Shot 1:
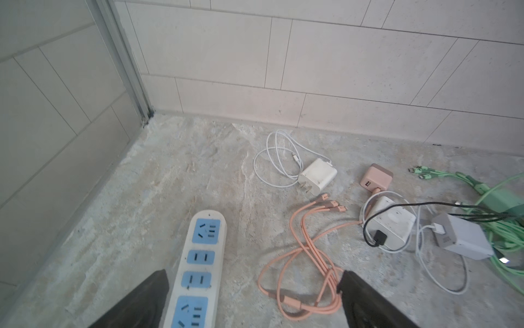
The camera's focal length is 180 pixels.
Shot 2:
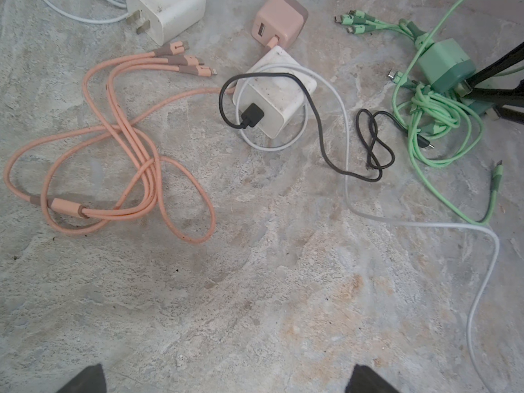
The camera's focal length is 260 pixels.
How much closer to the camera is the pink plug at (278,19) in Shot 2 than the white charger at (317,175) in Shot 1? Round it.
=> 7 cm
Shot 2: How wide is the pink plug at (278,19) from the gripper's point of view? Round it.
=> about 4 cm
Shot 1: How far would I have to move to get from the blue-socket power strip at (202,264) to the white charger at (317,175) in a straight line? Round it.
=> about 23 cm
